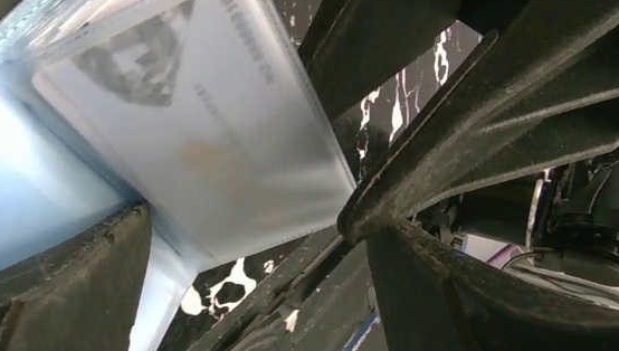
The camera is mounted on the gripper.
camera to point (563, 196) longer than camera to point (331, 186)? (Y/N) Y
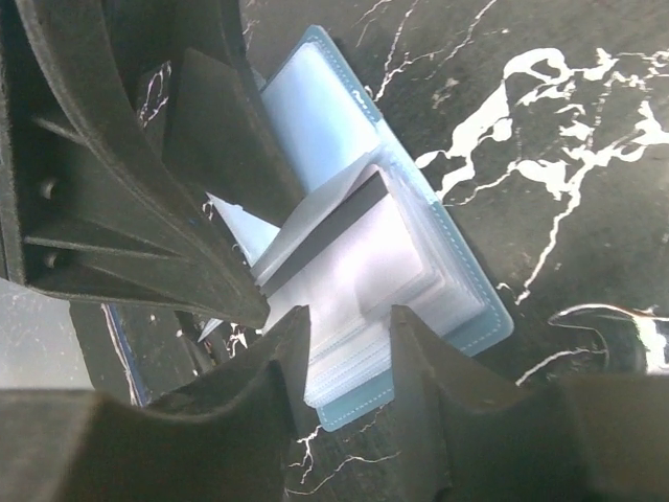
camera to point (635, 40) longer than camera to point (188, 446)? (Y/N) Y
